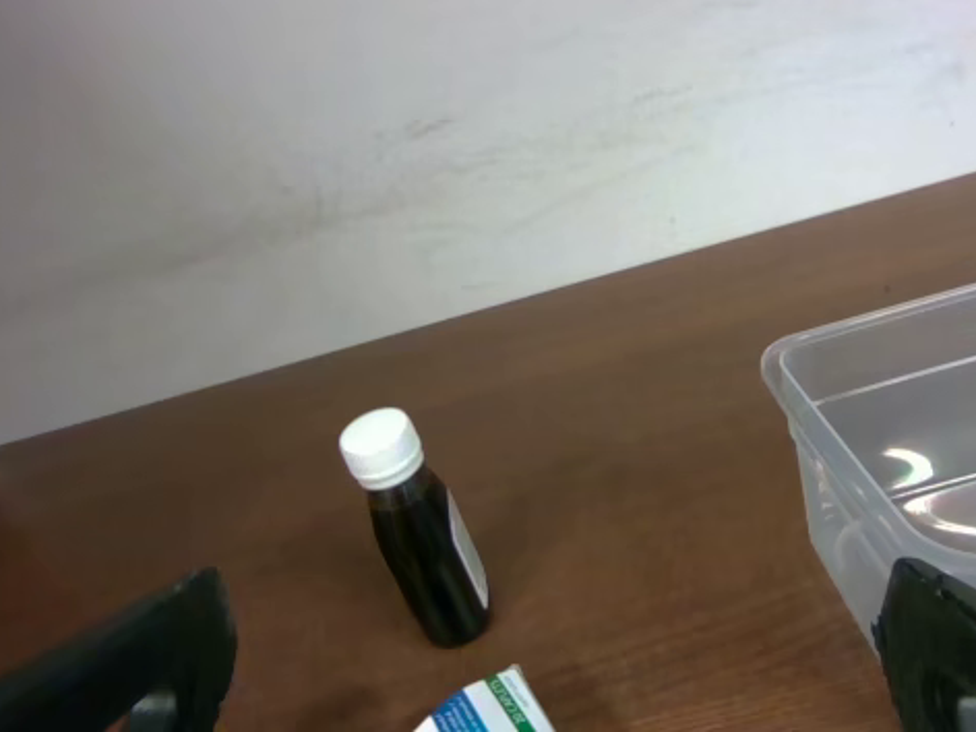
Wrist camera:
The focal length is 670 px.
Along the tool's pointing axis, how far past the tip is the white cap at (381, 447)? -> About 0.15 m
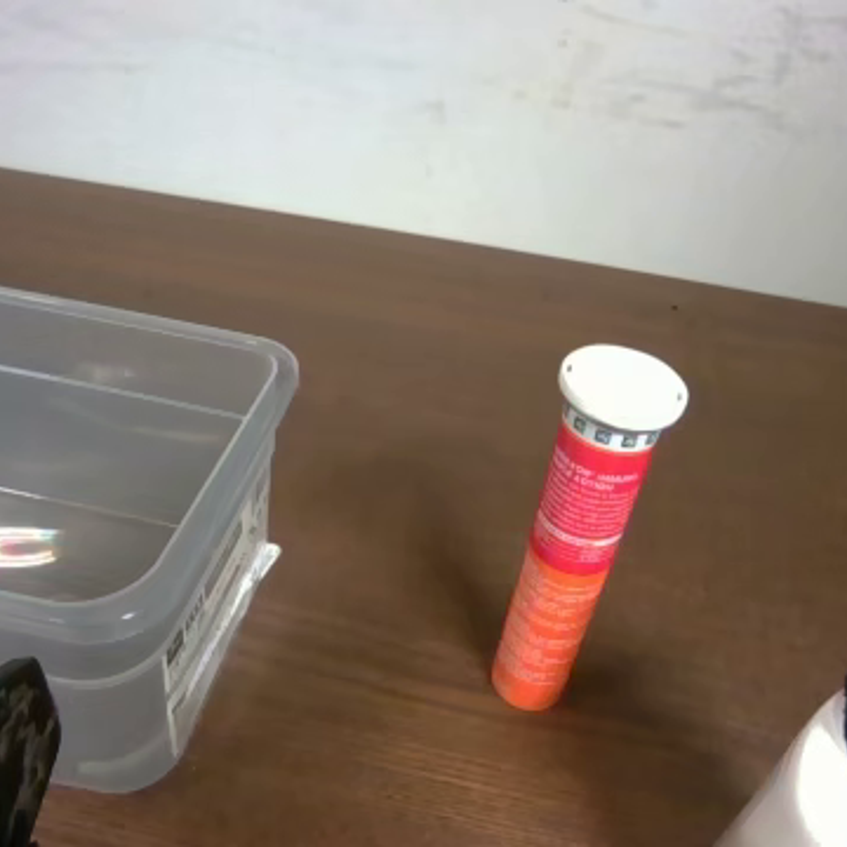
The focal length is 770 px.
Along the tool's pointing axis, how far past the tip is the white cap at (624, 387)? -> About 0.12 m
